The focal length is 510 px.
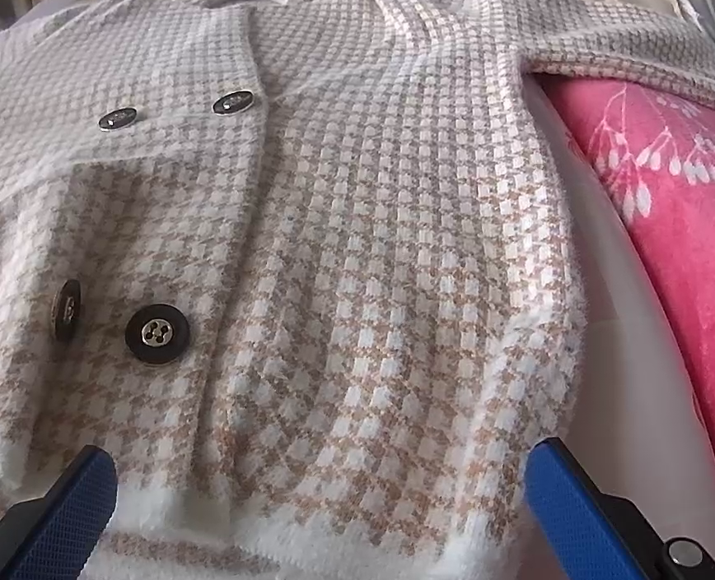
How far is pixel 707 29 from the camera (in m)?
0.454

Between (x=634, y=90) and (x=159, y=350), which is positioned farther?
(x=634, y=90)

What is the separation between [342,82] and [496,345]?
0.223 m

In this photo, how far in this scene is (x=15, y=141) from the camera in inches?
10.94

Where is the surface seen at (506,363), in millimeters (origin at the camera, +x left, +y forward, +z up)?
(-60, 196, -29)

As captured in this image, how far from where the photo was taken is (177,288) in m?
0.216

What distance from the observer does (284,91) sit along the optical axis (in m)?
0.334

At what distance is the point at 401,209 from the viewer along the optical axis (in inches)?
10.69

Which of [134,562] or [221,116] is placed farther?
[221,116]

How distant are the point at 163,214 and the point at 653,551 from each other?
249 millimetres

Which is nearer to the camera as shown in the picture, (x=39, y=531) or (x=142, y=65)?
(x=39, y=531)

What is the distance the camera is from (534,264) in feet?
0.786

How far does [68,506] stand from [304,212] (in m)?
0.204

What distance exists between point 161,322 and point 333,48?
28.4 cm

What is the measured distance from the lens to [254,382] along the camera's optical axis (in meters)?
0.196

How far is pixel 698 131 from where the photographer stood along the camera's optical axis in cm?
32.9

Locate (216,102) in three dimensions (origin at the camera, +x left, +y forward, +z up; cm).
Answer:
(9.2, 31.0, 12.6)

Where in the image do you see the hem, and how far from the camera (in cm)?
(365, 554), 15.9 cm
